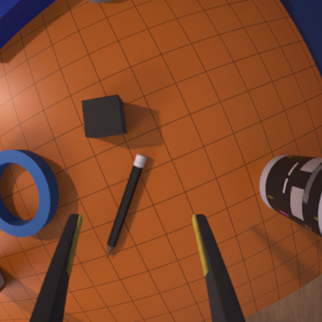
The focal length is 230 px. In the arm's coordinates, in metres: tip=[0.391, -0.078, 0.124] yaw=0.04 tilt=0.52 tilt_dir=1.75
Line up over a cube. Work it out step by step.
Cube: at (104, 116)
Going straight down, the gripper lands at: (147, 180)
Offset right in the image ~ -0.038 m
Offset up in the image ~ 0.064 m
Image right, in the arm's axes = (cos(yaw), sin(yaw)) = (cos(0.04), sin(0.04)) = (0.999, 0.040)
Image up, in the arm's axes = (-sin(yaw), cos(yaw)) = (-0.040, 0.999)
Move = offset right * image right + offset up * image up = -0.038 * (0.999, 0.040) + 0.064 * (-0.040, 0.999) = (-0.041, 0.062) m
Target = tip + move = (0.391, -0.078) + (-0.041, 0.062) = (0.350, -0.016) m
Distance to move = sqrt((-0.041)**2 + 0.062**2) = 0.074 m
Already lined up (within 0.02 m)? 0.074 >= 0.02, so no
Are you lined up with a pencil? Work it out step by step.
Pencil: at (125, 202)
Going straight down, the gripper lands at: (147, 180)
Offset right in the image ~ -0.022 m
Offset up in the image ~ -0.023 m
Image right, in the arm's axes = (cos(yaw), sin(yaw)) = (cos(0.04), sin(0.04)) = (0.999, 0.040)
Image up, in the arm's axes = (-sin(yaw), cos(yaw)) = (-0.040, 0.999)
Move = offset right * image right + offset up * image up = -0.022 * (0.999, 0.040) + (-0.023) * (-0.040, 0.999) = (-0.021, -0.024) m
Target = tip + move = (0.391, -0.078) + (-0.021, -0.024) = (0.370, -0.102) m
Distance to move = sqrt((-0.021)**2 + (-0.024)**2) = 0.032 m
Lined up (within 0.02 m)? 0.032 >= 0.02, so no
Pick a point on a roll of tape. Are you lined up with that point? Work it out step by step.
Roll of tape: at (42, 182)
Going straight down, the gripper lands at: (147, 180)
Offset right in the image ~ -0.110 m
Offset up in the image ~ -0.003 m
Image right, in the arm's axes = (cos(yaw), sin(yaw)) = (cos(0.04), sin(0.04)) = (0.999, 0.040)
Image up, in the arm's axes = (-sin(yaw), cos(yaw)) = (-0.040, 0.999)
Move = offset right * image right + offset up * image up = -0.110 * (0.999, 0.040) + (-0.003) * (-0.040, 0.999) = (-0.110, -0.007) m
Target = tip + move = (0.391, -0.078) + (-0.110, -0.007) = (0.281, -0.085) m
Distance to move = sqrt((-0.110)**2 + (-0.007)**2) = 0.110 m
Lined up (within 0.02 m)? 0.110 >= 0.02, so no
